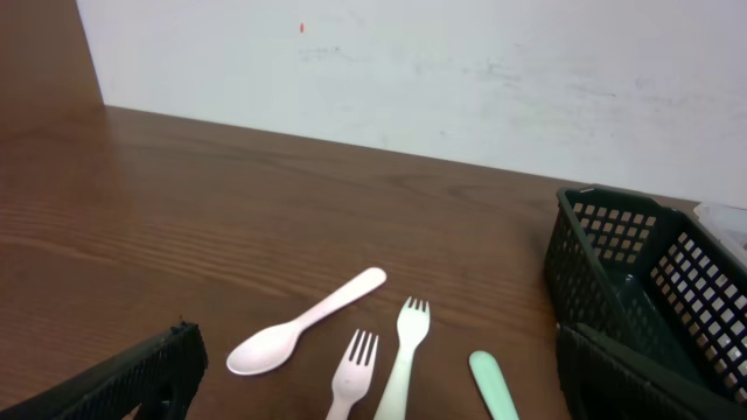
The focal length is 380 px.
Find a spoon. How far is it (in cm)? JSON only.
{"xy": [263, 351], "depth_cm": 27.4}
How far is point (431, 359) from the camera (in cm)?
29.1
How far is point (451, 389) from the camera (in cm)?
27.2
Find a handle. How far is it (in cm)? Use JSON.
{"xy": [371, 278], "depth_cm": 35.5}
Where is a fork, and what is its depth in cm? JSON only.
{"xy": [351, 380], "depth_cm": 26.6}
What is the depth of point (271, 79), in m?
0.588
